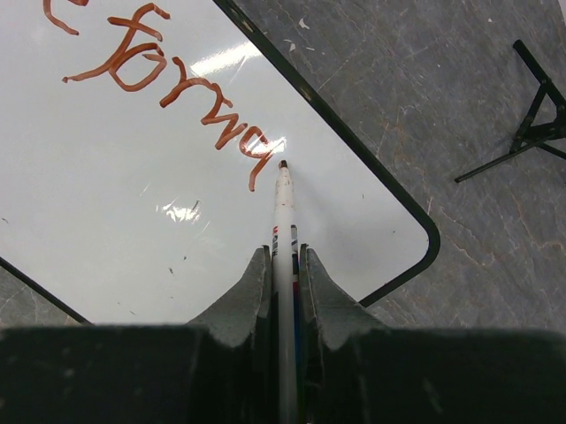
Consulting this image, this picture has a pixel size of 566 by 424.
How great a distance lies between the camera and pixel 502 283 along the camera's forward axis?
42.2cm

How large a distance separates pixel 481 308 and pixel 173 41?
15.88 inches

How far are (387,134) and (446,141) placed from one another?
74 mm

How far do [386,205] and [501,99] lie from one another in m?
0.333

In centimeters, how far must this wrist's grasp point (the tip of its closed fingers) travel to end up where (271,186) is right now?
5.0

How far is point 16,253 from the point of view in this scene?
0.770 feet

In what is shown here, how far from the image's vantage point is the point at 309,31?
0.342 m

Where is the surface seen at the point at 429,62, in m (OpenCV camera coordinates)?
(0.152, -0.155, 0.391)

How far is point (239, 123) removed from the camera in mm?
176

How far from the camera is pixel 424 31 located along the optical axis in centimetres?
38.9

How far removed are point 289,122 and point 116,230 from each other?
0.386ft

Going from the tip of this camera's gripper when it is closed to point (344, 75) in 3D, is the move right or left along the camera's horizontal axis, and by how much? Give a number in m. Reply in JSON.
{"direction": "right", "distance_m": 0.055}

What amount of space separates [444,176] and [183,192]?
29.6cm

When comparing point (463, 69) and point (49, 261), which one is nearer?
point (49, 261)

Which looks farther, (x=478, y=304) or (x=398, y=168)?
(x=478, y=304)

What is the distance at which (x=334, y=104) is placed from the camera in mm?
351

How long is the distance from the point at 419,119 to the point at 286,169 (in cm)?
25.8

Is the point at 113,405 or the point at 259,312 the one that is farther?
the point at 259,312

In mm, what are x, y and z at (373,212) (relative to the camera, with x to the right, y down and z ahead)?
(45, 0, 190)

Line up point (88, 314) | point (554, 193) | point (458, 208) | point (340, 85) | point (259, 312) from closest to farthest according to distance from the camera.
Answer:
point (259, 312), point (88, 314), point (340, 85), point (458, 208), point (554, 193)

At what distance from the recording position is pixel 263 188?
0.190 m

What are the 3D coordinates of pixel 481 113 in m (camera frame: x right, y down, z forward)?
(0.219, -0.109, 0.414)

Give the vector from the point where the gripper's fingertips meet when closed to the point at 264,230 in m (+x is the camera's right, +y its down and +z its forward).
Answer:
(-0.012, -0.008, 0.053)

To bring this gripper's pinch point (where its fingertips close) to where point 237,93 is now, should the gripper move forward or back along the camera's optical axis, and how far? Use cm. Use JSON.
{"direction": "forward", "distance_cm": 2.0}

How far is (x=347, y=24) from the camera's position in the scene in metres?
0.358

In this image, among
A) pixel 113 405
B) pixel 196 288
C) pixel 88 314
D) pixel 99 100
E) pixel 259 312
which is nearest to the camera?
pixel 113 405

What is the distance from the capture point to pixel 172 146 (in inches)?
7.34
